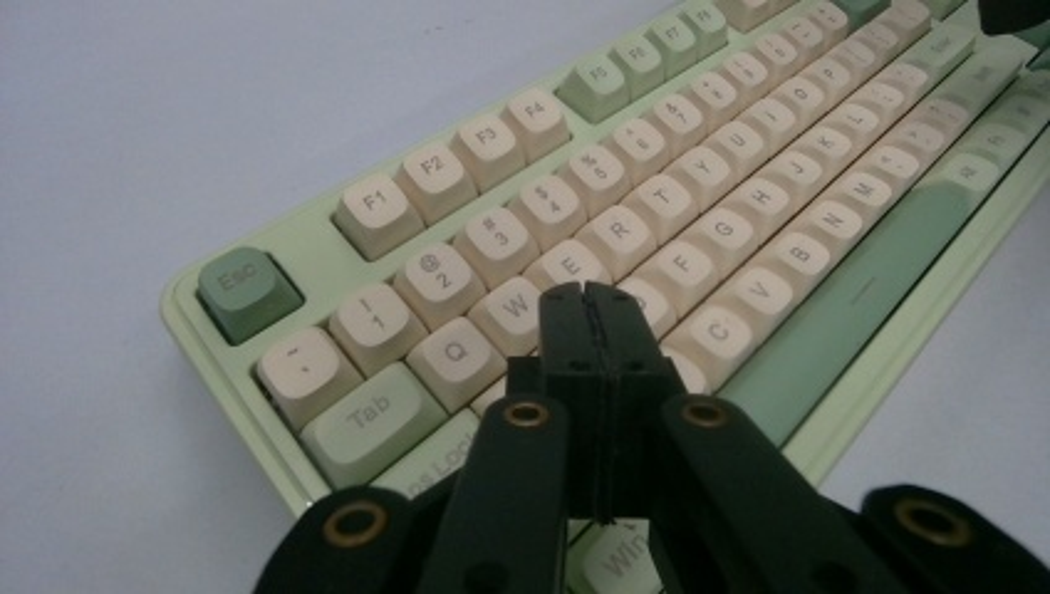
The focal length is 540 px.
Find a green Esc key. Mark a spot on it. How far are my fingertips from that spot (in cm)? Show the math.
Where the fingertips would meet: at (571, 333), depth ≈ 11.4 cm
Green Esc key: at (248, 295), depth ≈ 12.4 cm
Forward = object depth - fingertip depth = 12.4 - 11.4 = 1.0 cm
Right of the fingertips ≈ -7.3 cm
Down from the fingertips ≈ -0.8 cm
Total distance = √(forward² + right² + down²) = √(1.0² + (-7.3)² + (-0.8)²) = 7.4 cm
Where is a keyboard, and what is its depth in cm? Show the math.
Pixel: (771, 167)
Edges: (177, 276), (1007, 225)
Span in pixels = √((1007 - 177)² + (276 - 225)²) = 832 px
Physical span ≈ 24.3 cm
Distance from the camera = focal length · physical span / span in pixels = 540 · 24.3 / 832 = 15.8 cm
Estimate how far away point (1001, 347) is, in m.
0.17
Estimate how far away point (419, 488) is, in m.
0.11
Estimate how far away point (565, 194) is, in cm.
14.9
